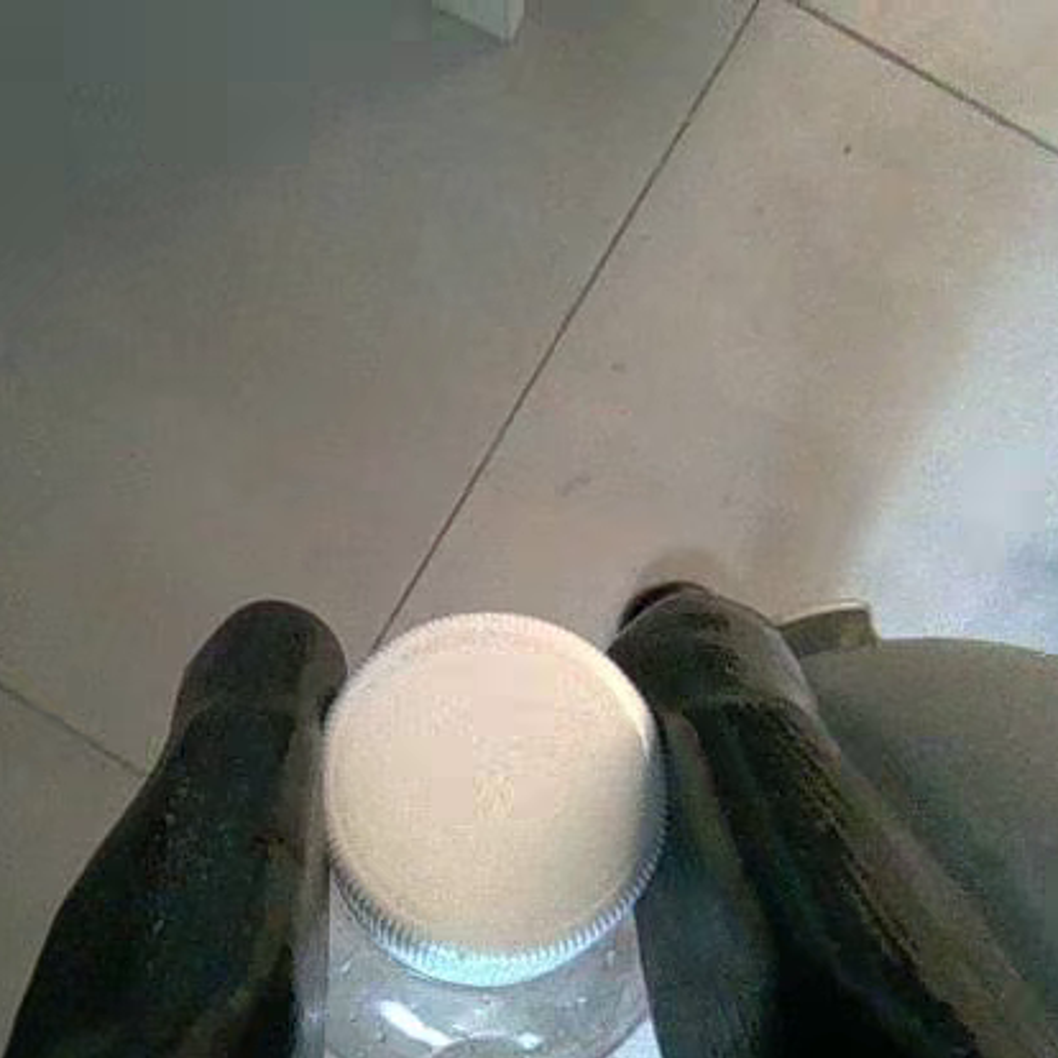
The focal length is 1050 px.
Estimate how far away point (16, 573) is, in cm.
66.1
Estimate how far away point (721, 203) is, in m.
0.557
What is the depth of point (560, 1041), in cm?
10.1
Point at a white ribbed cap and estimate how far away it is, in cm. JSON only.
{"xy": [489, 760], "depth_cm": 8.2}
